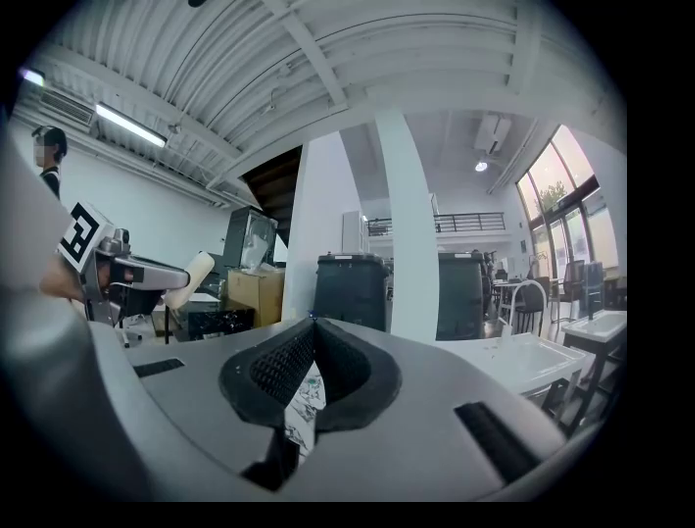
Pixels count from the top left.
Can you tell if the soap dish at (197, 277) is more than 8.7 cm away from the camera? Yes
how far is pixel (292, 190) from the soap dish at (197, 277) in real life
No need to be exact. They're about 243 cm apart.
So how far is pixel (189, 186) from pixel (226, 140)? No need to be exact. That's roughly 151 cm.
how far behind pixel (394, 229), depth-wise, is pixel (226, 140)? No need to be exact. Just about 105 cm.
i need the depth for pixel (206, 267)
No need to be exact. Close to 20 cm.
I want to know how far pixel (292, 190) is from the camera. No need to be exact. Estimated at 239 cm.
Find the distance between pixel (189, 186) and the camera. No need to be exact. Roughly 242 cm from the viewpoint.
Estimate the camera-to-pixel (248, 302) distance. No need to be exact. Approximately 113 cm.
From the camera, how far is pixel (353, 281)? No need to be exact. Pixel (353, 281) sits about 106 cm away.
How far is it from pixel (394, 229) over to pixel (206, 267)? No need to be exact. approx 76 cm
